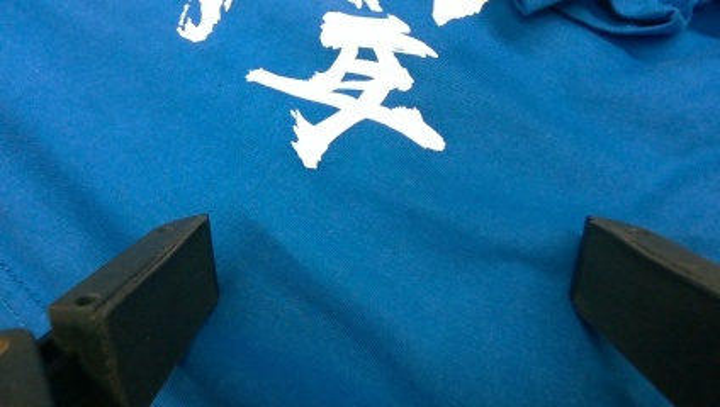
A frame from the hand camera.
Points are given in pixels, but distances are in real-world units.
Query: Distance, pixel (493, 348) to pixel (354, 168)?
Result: Just about 59 millimeters.
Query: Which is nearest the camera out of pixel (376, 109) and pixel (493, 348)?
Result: Pretty sure it's pixel (493, 348).
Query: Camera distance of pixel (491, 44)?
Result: Maybe 119 millimeters.
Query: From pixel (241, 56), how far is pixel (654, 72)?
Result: 132 millimeters
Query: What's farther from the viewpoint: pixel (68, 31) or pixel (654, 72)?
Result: It's pixel (68, 31).
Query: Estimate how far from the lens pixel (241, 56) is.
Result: About 130 millimeters.
